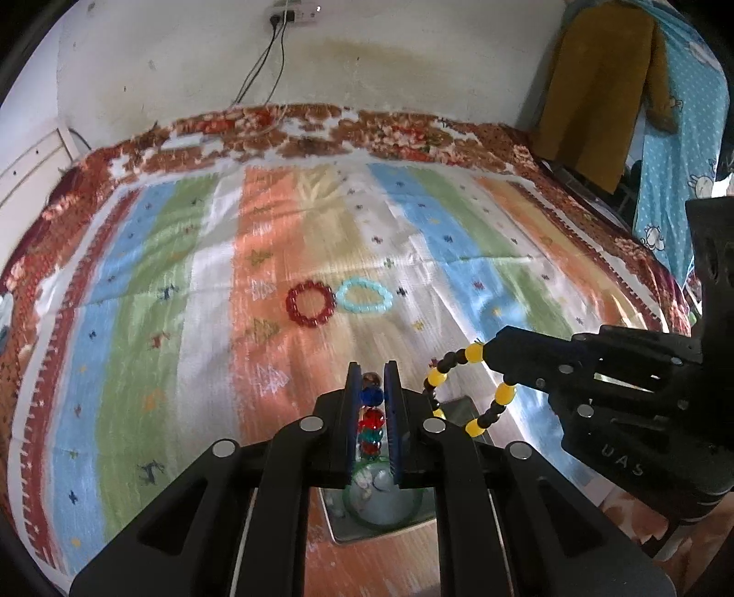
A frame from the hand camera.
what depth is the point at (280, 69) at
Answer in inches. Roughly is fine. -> 27 inches
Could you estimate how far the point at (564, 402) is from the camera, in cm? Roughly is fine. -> 9 centimetres
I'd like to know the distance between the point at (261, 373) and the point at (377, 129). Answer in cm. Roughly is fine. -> 87 centimetres
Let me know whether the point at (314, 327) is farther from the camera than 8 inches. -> yes
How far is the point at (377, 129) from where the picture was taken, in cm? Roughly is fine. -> 83 centimetres
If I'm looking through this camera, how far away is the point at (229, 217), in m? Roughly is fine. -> 0.45 metres
